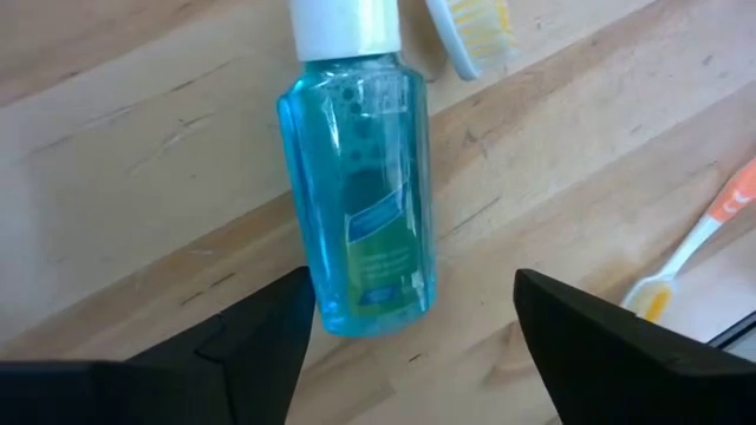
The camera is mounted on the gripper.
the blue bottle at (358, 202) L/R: Left
